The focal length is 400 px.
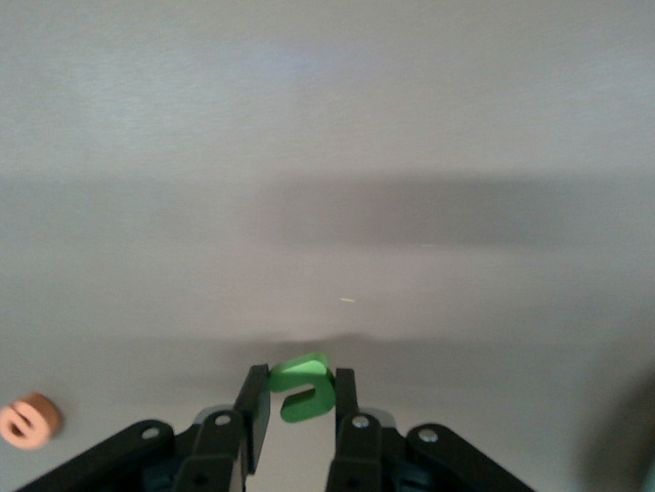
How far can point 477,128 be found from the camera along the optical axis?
0.163 m

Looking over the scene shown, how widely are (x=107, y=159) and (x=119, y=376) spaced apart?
106 millimetres

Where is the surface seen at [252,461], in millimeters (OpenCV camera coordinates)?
(-25, 69, 127)

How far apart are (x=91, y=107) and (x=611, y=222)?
228 millimetres

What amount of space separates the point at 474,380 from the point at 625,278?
0.081 meters

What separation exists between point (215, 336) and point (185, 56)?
123mm

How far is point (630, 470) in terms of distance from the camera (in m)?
0.196

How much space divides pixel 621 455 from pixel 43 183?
303mm

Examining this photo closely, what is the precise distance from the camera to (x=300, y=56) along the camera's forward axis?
159mm

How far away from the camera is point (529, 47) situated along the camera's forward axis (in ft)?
0.510

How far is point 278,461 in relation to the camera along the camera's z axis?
203mm

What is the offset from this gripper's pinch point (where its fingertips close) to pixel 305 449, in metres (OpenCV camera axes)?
(-0.002, 0.043, 0.037)

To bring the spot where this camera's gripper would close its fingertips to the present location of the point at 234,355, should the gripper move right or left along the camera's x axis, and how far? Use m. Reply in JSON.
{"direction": "left", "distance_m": 0.035}

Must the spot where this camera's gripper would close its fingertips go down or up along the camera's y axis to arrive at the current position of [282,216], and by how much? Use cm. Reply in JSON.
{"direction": "up", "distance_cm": 7.3}

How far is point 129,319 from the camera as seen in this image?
188mm

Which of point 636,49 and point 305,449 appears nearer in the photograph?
point 636,49

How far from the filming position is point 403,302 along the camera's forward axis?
0.593ft

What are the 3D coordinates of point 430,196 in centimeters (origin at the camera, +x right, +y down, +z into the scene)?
(4.3, -2.2, 17.0)

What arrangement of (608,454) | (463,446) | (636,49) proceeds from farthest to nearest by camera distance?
1. (608,454)
2. (636,49)
3. (463,446)

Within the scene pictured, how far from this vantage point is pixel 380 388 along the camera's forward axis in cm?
19.1

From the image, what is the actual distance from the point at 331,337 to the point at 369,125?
0.317 ft

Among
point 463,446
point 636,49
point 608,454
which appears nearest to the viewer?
point 463,446

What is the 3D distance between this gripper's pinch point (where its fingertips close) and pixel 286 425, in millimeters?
46

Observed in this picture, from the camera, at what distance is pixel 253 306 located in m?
0.184

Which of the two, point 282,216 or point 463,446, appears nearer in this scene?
point 463,446

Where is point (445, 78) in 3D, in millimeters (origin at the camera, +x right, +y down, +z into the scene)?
(47, -68, 159)
